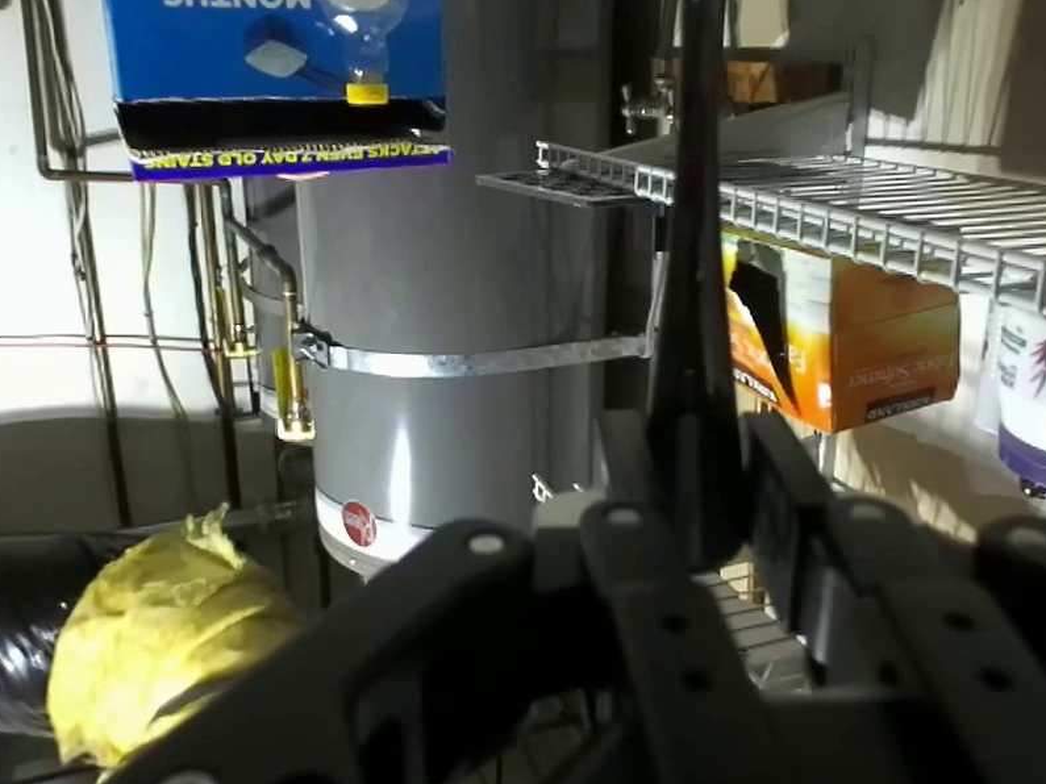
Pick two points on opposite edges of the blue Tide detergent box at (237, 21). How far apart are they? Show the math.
Actual size ~ 28.8 cm
Opposite edges: (109, 26), (441, 14)
Apparent size = sqrt((441 - 109)**2 + (26 - 14)**2) = 332 px
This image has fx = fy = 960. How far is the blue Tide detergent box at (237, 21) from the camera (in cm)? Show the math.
Depth = focal length * actual size / apparent size = 960 * 28.8 / 332 = 83.3 cm
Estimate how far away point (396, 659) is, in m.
0.098
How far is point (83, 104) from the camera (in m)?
2.216
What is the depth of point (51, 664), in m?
1.777
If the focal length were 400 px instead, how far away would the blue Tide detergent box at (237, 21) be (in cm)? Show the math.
Depth = focal length * actual size / apparent size = 400 * 28.8 / 332 = 34.7 cm
